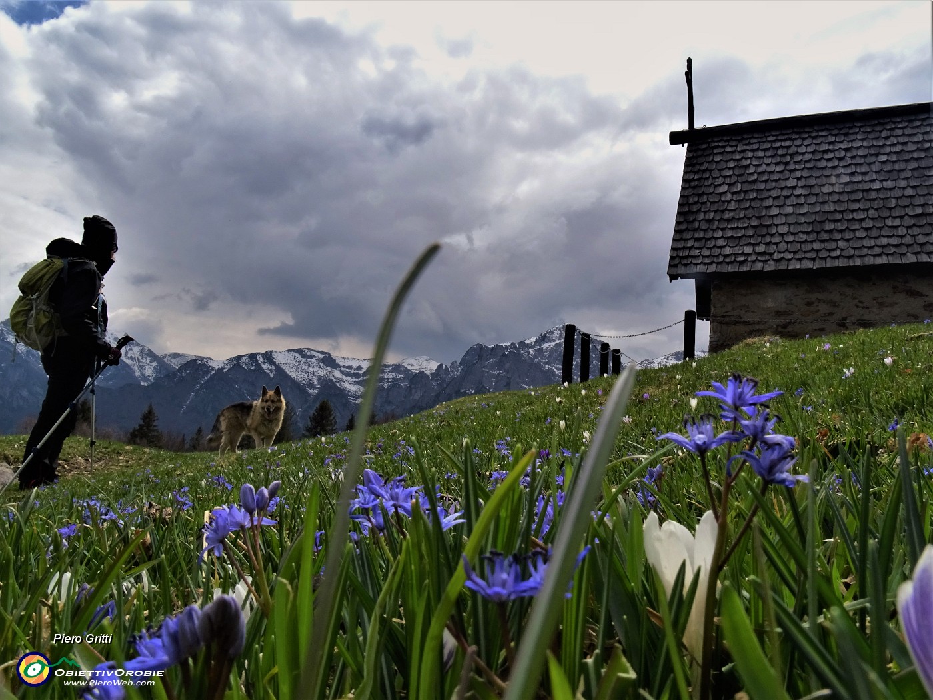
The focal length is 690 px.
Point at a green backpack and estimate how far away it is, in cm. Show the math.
Location: (37, 305)
Opposite edges: (29, 347), (48, 256)
Size in the image = sqrt((48 - 29)^2 + (347 - 256)^2) = 93 px
Actual size ≈ 57.6 cm
Depth = focal length * actual size / size in the image = 690 * 57.6 / 93 = 427.4 cm
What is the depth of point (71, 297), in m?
4.222
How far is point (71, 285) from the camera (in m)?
4.270
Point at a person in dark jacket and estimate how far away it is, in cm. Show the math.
Location: (74, 343)
Opposite edges: (40, 485), (98, 216)
Size in the image = sqrt((98 - 40)^2 + (485 - 216)^2) = 275 px
Actual size ≈ 172.3 cm
Depth = focal length * actual size / size in the image = 690 * 172.3 / 275 = 432.3 cm
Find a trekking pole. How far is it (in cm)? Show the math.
Location: (93, 415)
Opposite edges: (91, 471), (96, 361)
Size in the image = sqrt((96 - 91)^2 + (471 - 361)^2) = 110 px
Actual size ≈ 66.9 cm
Depth = focal length * actual size / size in the image = 690 * 66.9 / 110 = 419.6 cm
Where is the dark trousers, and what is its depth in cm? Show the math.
Location: (55, 403)
Opposite edges: (30, 487), (74, 343)
Size in the image = sqrt((74 - 30)^2 + (487 - 343)^2) = 151 px
Actual size ≈ 94.5 cm
Depth = focal length * actual size / size in the image = 690 * 94.5 / 151 = 431.8 cm
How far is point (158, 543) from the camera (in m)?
1.490
